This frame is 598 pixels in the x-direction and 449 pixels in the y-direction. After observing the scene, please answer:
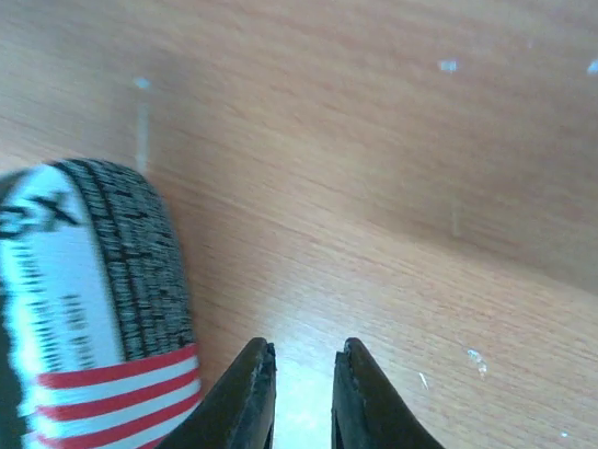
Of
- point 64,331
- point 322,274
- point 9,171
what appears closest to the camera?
point 64,331

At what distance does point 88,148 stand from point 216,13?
0.070m

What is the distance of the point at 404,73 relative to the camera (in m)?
0.120

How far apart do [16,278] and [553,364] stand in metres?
0.142

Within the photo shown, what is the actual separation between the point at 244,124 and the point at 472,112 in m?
0.069

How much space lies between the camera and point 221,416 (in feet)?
0.202

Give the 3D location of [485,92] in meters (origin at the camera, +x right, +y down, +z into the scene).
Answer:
(0.051, -0.036, 0.114)

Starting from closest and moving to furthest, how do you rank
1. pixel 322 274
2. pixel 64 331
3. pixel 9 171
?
pixel 64 331 → pixel 322 274 → pixel 9 171

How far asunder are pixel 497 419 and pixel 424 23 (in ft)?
0.381

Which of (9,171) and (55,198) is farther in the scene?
(9,171)

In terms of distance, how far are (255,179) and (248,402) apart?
0.280ft

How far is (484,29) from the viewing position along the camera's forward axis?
11.2 cm

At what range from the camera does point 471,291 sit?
0.123 meters

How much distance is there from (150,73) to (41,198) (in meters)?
0.063

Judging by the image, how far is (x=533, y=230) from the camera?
116 millimetres

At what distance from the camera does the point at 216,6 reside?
13.5 cm

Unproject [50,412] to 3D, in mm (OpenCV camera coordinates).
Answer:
(-61, 46, 106)

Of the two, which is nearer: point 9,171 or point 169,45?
point 169,45

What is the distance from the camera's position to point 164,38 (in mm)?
143

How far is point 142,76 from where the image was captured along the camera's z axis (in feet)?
0.485

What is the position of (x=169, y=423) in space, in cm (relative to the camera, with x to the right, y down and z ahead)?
(-3.8, 5.8, 12.7)

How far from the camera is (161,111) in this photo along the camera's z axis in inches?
5.81

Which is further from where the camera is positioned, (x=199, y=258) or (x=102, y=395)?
(x=199, y=258)
